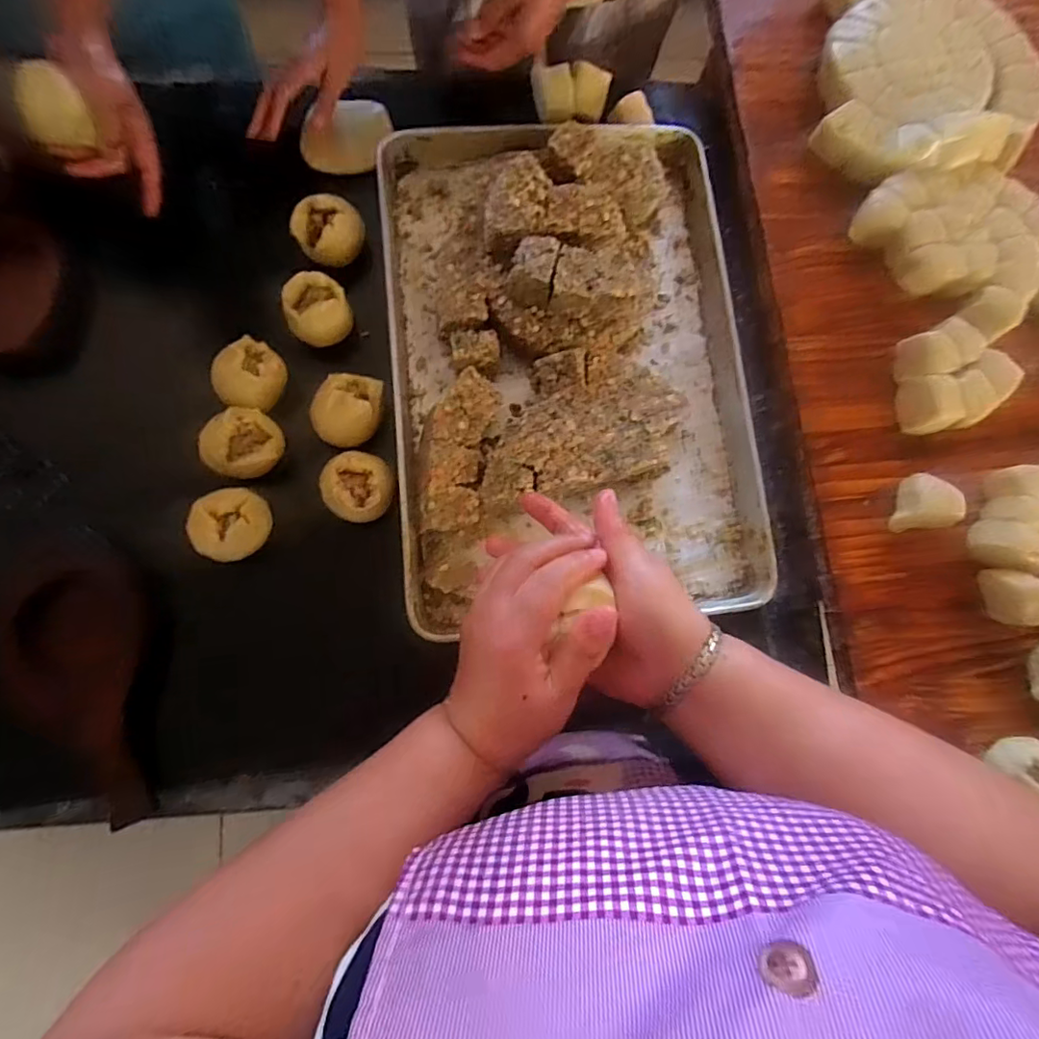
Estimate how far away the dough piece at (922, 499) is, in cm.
62.7
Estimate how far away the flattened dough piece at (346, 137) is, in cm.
70.8
